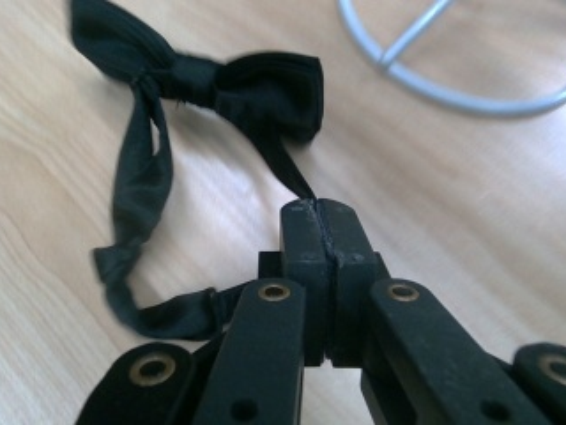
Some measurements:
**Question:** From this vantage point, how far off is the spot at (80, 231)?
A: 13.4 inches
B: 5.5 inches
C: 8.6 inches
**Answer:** B

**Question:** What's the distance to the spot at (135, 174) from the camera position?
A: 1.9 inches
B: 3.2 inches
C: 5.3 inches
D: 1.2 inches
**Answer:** C

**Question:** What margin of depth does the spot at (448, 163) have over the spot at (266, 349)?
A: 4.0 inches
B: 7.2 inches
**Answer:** A

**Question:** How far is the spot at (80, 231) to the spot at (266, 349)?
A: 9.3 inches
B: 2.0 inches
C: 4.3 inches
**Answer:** C

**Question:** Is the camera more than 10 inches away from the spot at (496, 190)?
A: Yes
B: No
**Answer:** B

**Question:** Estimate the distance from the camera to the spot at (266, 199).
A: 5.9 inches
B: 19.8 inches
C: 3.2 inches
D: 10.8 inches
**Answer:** A

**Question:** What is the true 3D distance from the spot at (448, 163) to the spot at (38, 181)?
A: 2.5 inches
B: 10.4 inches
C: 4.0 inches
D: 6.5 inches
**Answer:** D

